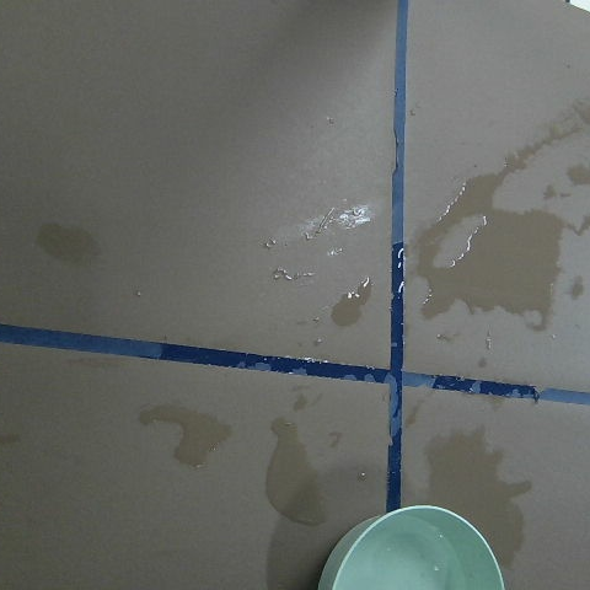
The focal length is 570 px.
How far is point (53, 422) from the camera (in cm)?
31.5
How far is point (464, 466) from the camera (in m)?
0.412
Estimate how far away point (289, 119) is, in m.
0.415
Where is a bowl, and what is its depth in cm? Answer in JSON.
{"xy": [423, 547], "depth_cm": 37.7}
